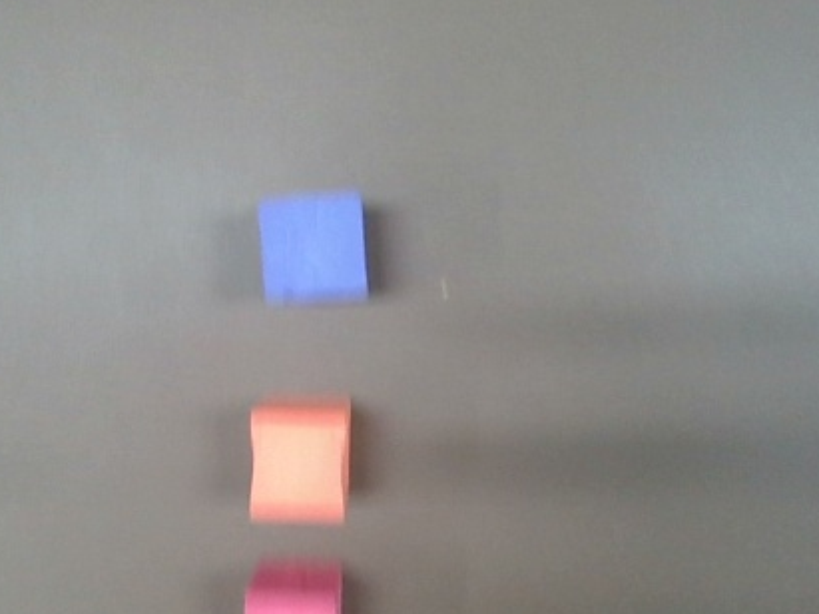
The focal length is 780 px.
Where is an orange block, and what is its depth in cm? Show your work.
Pixel: (297, 433)
Edge pixels: (298, 520), (301, 399)
Span in the image = √((301 - 298)² + (520 - 399)²) = 121 px
Real span ≈ 8.3 cm
Depth = focal length × real span / span in the image = 780 × 8.3 / 121 = 53.5 cm
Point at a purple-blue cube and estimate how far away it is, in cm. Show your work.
Pixel: (311, 232)
Edge pixels: (309, 193), (317, 302)
Span in the image = √((317 - 309)² + (302 - 193)²) = 109 px
Real span ≈ 6.4 cm
Depth = focal length × real span / span in the image = 780 × 6.4 / 109 = 45.8 cm
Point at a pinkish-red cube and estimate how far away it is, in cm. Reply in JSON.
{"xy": [293, 593], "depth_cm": 50.5}
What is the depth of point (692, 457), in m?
0.521
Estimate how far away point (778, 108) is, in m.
0.481
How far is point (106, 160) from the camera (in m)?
0.512
